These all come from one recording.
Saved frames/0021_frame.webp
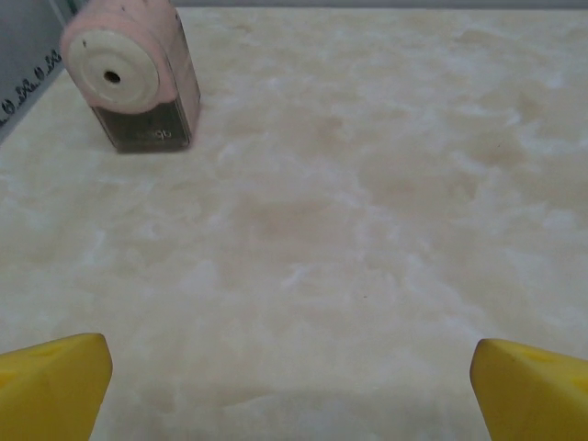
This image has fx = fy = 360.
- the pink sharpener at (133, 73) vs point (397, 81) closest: the pink sharpener at (133, 73)
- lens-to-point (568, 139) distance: 24cm
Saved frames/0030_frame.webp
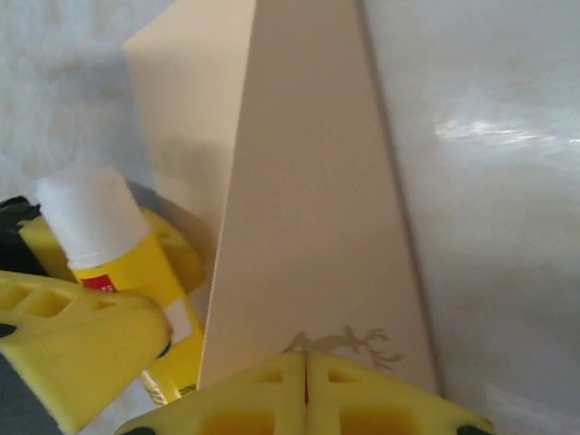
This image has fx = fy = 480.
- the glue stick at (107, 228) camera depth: 13cm
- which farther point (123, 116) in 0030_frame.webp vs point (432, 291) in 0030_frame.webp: point (123, 116) in 0030_frame.webp
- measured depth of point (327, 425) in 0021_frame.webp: 15cm
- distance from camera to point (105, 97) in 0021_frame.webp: 21cm
